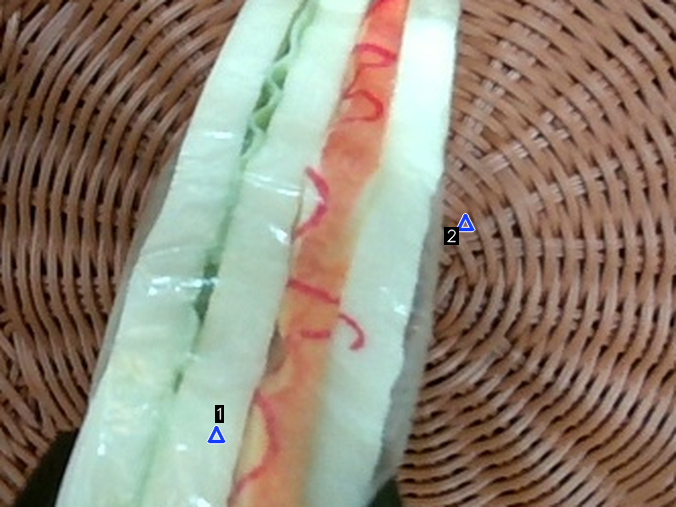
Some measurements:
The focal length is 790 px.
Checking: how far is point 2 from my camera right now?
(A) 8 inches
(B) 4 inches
(A) 8 inches
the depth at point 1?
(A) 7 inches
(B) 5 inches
(B) 5 inches
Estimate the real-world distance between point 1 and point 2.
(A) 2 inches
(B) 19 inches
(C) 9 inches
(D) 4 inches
(D) 4 inches
